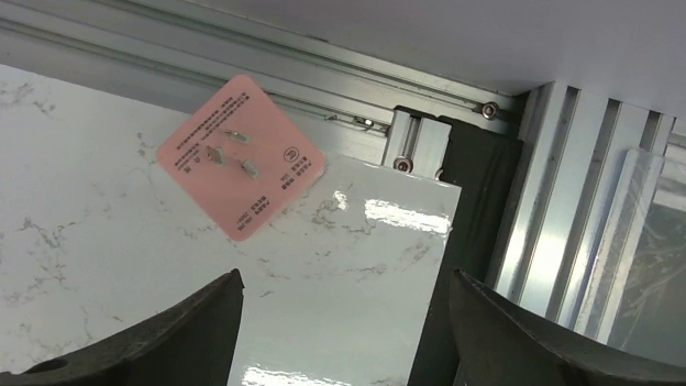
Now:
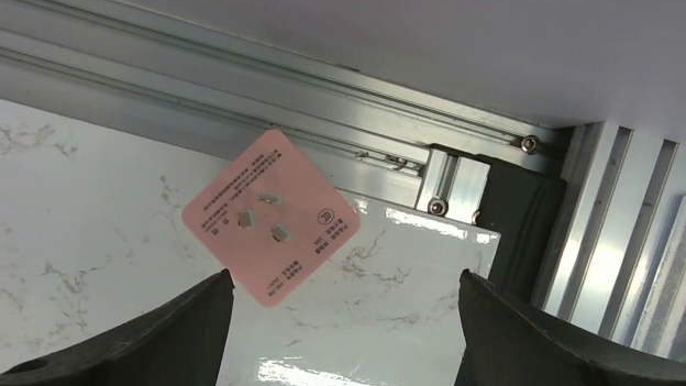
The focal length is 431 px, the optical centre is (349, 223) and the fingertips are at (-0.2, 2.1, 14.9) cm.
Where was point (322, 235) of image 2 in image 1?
[288, 172]
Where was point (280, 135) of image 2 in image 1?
[248, 80]
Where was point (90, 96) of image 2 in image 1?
[69, 59]
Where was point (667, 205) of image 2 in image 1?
[614, 159]
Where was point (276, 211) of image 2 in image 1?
[244, 150]
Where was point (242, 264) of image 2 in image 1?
[213, 199]
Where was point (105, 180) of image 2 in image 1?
[83, 136]
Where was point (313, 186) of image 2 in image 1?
[280, 126]
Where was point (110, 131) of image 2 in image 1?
[87, 89]
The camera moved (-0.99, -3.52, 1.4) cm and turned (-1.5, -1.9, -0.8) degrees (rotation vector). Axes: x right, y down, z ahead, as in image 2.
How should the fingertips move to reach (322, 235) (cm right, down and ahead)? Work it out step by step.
Same point in image 1: (288, 172)
Lens distortion: small
Without the rotation = (288, 172) rotated by (1.5, 1.9, 0.8) degrees = (303, 160)
Disparity in y = 160 − 235 = -75 px
Pixels from centre = 160 − 223 = -63 px
Depth = (focal length × move down − pixels from centre × move ahead) ÷ disparity = (431 × (-3.52) − (-63) × 1.4) ÷ (-75) = (-1517.12 − (-88.2)) ÷ (-75) = -1428.92 ÷ (-75) = 19.1 cm
Right of the camera = (x − centre x) × depth ÷ focal length = (322 − 349) × 19.1 ÷ 431 = -1.2 cm
Down from the camera = (y − centre y) × depth ÷ focal length = (235 − 223) × 19.1 ÷ 431 = 0.5 cm
From the fingertips = (right, down, depth) − fingertips = (-1.2, 0.5, 19.1) − (-0.2, 2.1, 14.9) = (-1.0, -1.6, 4.2) cm
Between the fingers? no
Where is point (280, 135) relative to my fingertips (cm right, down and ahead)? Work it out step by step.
Same point in image 1: (248, 80)
Lens distortion: small
Without the rotation = (248, 80) rotated by (1.5, 1.9, 0.8) degrees = (264, 67)
Disparity in y = 67 − 135 = -68 px
Pixels from centre = 67 − 223 = -156 px
Depth = (focal length × move down − pixels from centre × move ahead) ÷ disparity = (431 × (-3.52) − (-156) × 1.4) ÷ (-68) = (-1517.12 − (-218.4)) ÷ (-68) = -1298.72 ÷ (-68) = 19.1 cm
Right of the camera = (x − centre x) × depth ÷ focal length = (280 − 349) × 19.1 ÷ 431 = -3.1 cm
Down from the camera = (y − centre y) × depth ÷ focal length = (135 − 223) × 19.1 ÷ 431 = -3.9 cm
From the fingertips = (right, down, depth) − fingertips = (-3.1, -3.9, 19.1) − (-0.2, 2.1, 14.9) = (-2.9, -6.0, 4.2) cm
Between the fingers? no
